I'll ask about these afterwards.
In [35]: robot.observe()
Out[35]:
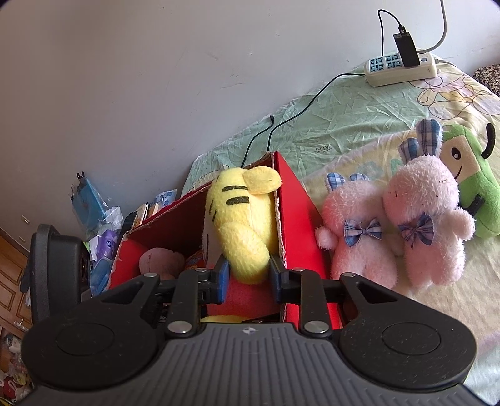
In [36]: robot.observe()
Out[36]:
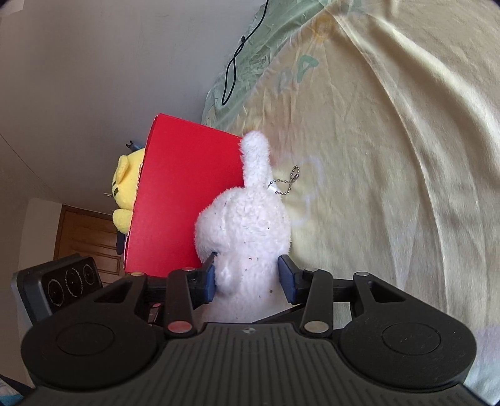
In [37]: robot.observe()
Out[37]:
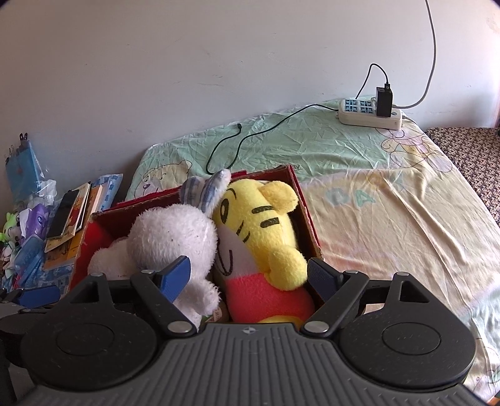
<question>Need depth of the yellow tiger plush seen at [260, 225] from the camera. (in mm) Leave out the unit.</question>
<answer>182</answer>
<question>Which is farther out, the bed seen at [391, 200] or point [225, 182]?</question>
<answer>bed seen at [391, 200]</answer>
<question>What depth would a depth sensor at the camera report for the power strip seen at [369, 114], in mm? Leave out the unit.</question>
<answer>480</answer>
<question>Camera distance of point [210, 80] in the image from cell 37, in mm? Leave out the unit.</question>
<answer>544</answer>
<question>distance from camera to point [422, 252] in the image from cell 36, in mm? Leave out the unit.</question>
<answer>87</answer>
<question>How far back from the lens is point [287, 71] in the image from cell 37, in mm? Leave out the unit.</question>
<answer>544</answer>
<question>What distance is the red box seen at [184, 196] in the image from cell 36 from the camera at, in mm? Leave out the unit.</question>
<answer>246</answer>
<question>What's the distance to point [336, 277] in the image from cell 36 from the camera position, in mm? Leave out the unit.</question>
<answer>134</answer>
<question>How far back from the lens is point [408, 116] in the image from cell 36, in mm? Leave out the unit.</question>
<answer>102</answer>
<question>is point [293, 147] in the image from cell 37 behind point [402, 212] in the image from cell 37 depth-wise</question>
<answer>Yes.</answer>
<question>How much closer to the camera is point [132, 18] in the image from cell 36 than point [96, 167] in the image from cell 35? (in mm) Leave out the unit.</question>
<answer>343</answer>
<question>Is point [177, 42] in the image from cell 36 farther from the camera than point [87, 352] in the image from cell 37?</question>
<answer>Yes.</answer>
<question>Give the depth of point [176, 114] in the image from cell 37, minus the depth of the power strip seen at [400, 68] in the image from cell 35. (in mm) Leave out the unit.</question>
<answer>263</answer>
